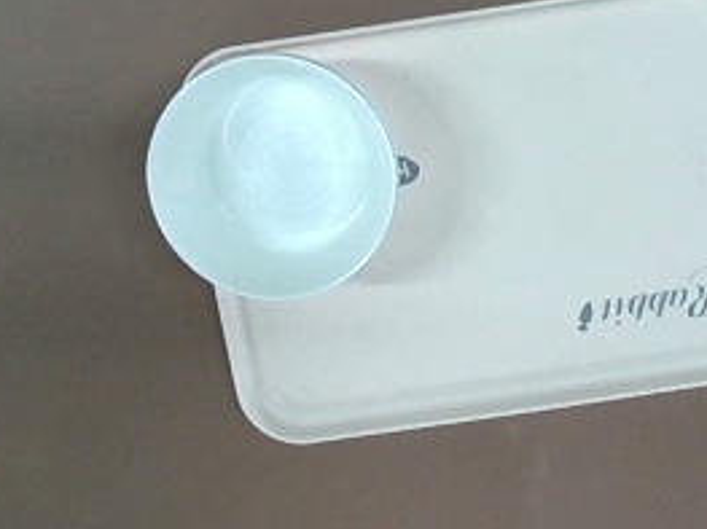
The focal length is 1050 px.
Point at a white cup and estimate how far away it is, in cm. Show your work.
Location: (272, 183)
Endpoints: (146, 177), (396, 177)
Span in pixels = 396 - 146 = 250 px
True span ≈ 12.0 cm
Depth = focal length · true span / span in pixels = 1050 · 12.0 / 250 = 50.4 cm
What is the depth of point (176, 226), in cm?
50.9
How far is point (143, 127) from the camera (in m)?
0.552
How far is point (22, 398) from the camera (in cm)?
57.9
